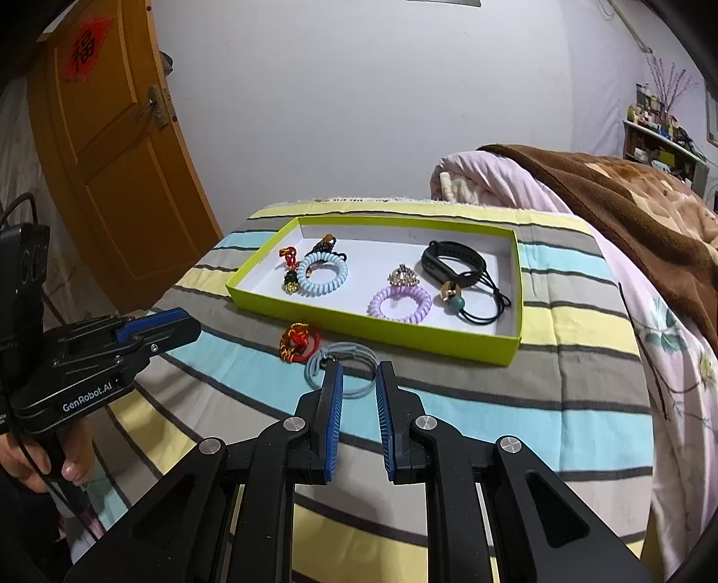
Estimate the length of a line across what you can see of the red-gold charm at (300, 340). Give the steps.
Physical size ~ 3.5 cm
Edge pixels: (290, 362), (308, 325)
Size in pixels = sqrt((308 - 290)**2 + (362 - 325)**2) = 41 px
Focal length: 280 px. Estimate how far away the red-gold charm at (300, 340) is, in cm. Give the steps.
Depth = focal length * physical size / size in pixels = 280 * 3.5 / 41 = 23.9 cm
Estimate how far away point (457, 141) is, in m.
1.130
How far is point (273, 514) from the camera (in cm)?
4.3
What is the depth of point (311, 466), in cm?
6.3
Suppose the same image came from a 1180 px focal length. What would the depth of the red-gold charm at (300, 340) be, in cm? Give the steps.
Depth = focal length * physical size / size in pixels = 1180 * 3.5 / 41 = 100.7 cm
